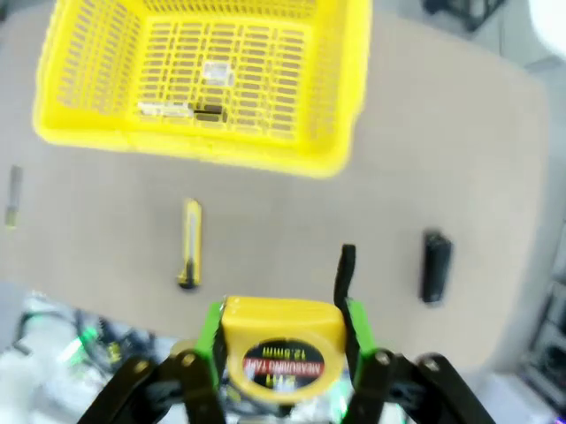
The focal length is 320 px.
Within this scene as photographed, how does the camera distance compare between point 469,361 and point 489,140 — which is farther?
point 469,361

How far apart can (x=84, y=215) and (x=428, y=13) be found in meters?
1.603

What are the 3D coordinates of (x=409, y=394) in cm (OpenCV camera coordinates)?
(4.2, 5.8, 9.1)

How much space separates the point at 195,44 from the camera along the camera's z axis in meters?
0.434

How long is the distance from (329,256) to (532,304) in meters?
1.802

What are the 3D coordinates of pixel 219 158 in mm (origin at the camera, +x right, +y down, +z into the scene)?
(-57, -57, 281)

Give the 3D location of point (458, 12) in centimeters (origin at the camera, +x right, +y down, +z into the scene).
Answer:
(83.1, -99.0, 112.5)

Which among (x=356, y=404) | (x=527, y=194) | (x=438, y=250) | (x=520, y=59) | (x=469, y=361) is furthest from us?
(x=520, y=59)

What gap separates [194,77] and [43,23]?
0.390 m

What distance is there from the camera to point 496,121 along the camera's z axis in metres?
0.456

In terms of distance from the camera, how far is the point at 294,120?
1.494 ft

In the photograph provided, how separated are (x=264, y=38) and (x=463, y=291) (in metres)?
0.542

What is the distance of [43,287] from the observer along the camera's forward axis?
20.15 inches

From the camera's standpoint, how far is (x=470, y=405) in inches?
2.89

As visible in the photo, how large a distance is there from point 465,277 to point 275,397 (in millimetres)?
499

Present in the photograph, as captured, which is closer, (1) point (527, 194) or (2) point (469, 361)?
(1) point (527, 194)

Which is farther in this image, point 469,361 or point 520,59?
point 520,59

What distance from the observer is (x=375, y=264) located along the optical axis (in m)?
0.499

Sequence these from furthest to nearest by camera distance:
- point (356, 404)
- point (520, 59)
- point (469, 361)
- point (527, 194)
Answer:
point (520, 59), point (469, 361), point (527, 194), point (356, 404)

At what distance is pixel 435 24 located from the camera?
120.8cm

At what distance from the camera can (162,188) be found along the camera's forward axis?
1.571 feet

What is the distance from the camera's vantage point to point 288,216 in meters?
0.486

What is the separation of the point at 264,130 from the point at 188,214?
0.171m
